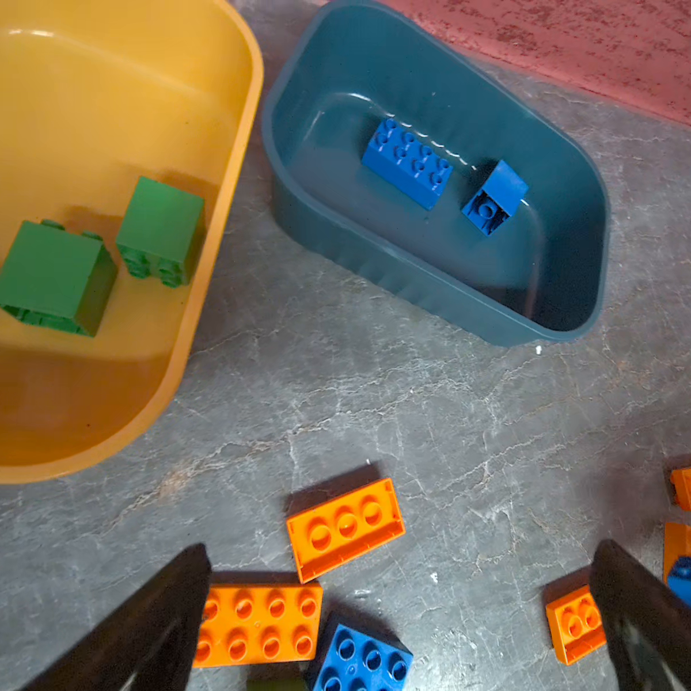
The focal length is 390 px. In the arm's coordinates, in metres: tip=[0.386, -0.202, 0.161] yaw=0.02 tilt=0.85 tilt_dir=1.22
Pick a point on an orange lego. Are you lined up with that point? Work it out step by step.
Orange lego: at (348, 526)
Spot straight below the gripper: (301, 517)
Error right in the picture: about 0.028 m
Error up in the picture: about -0.007 m
Picture right, in the arm's axes = (cos(yaw), sin(yaw)) = (cos(0.02), sin(0.02)) = (1.000, 0.020)
Picture up, in the arm's axes = (-sin(yaw), cos(yaw)) = (-0.020, 1.000)
Move = error right * picture right + error up * picture up = 0.028 * (1.000, 0.020) + (-0.007) * (-0.020, 1.000) = (0.028, -0.006) m
Goal = tip + move = (0.386, -0.202) + (0.028, -0.006) = (0.414, -0.208) m
Length of the move = sqrt(0.028^2 + (-0.006)^2) = 0.029 m
Lined up (within 0.02 m)? 0.029 >= 0.02, so no
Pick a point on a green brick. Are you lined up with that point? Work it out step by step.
Green brick: at (160, 238)
Spot straight below the gripper: (301, 517)
Error right in the picture: about -0.084 m
Error up in the picture: about 0.129 m
Picture right, in the arm's axes = (cos(yaw), sin(yaw)) = (cos(0.02), sin(0.02)) = (1.000, 0.020)
Picture up, in the arm's axes = (-sin(yaw), cos(yaw)) = (-0.020, 1.000)
Move = error right * picture right + error up * picture up = -0.084 * (1.000, 0.020) + 0.129 * (-0.020, 1.000) = (-0.087, 0.127) m
Goal = tip + move = (0.386, -0.202) + (-0.087, 0.127) = (0.299, -0.075) m
Length of the move = sqrt((-0.087)^2 + 0.127^2) = 0.154 m
Lined up (within 0.02 m)? 0.154 >= 0.02, so no
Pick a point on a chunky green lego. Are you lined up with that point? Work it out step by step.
Chunky green lego: at (53, 286)
Spot straight below the gripper: (301, 517)
Error right in the picture: about -0.122 m
Error up in the picture: about 0.097 m
Picture right, in the arm's axes = (cos(yaw), sin(yaw)) = (cos(0.02), sin(0.02)) = (1.000, 0.020)
Picture up, in the arm's axes = (-sin(yaw), cos(yaw)) = (-0.020, 1.000)
Move = error right * picture right + error up * picture up = -0.122 * (1.000, 0.020) + 0.097 * (-0.020, 1.000) = (-0.124, 0.095) m
Goal = tip + move = (0.386, -0.202) + (-0.124, 0.095) = (0.262, -0.107) m
Length of the move = sqrt((-0.124)^2 + 0.095^2) = 0.156 m
Lined up (within 0.02 m)? 0.156 >= 0.02, so no
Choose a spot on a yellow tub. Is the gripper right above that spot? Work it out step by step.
Yellow tub: at (22, 104)
Spot straight below the gripper: (301, 517)
Error right in the picture: about -0.169 m
Error up in the picture: about 0.207 m
Picture right, in the arm's axes = (cos(yaw), sin(yaw)) = (cos(0.02), sin(0.02)) = (1.000, 0.020)
Picture up, in the arm's axes = (-sin(yaw), cos(yaw)) = (-0.020, 1.000)
Move = error right * picture right + error up * picture up = -0.169 * (1.000, 0.020) + 0.207 * (-0.020, 1.000) = (-0.173, 0.204) m
Goal = tip + move = (0.386, -0.202) + (-0.173, 0.204) = (0.213, 0.002) m
Length of the move = sqrt((-0.173)^2 + 0.204^2) = 0.267 m
Lined up (within 0.02 m)? 0.267 >= 0.02, so no
